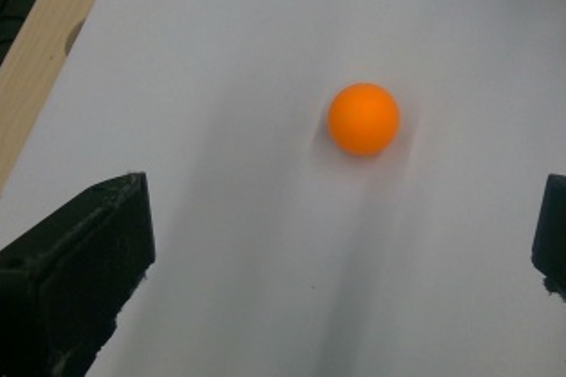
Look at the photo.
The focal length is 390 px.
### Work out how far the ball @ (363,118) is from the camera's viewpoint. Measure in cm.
Roughly 20.9 cm from the viewpoint.

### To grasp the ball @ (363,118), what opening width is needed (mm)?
That'd be about 40 mm.

